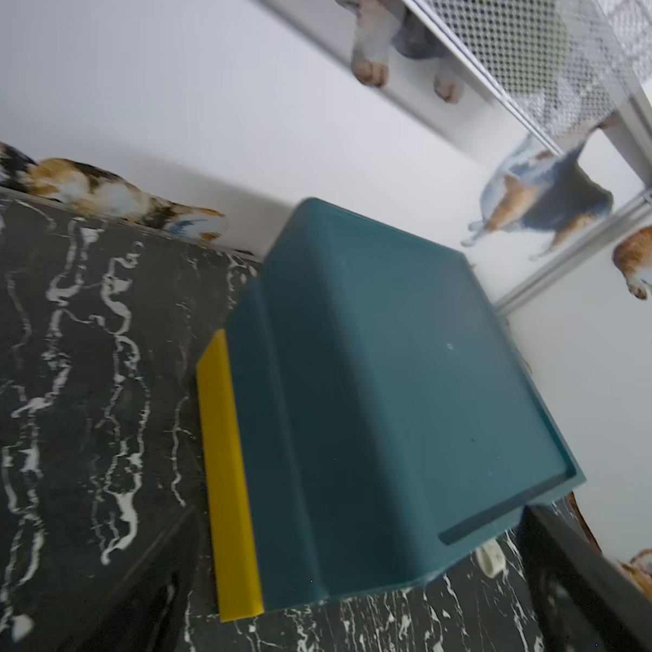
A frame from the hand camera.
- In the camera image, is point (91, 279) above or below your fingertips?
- above
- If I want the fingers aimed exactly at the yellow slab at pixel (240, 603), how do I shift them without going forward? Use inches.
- 3.2 inches left, 7.2 inches down
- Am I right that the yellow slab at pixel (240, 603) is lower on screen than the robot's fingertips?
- yes
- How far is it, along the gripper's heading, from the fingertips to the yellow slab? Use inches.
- roughly 3.0 inches
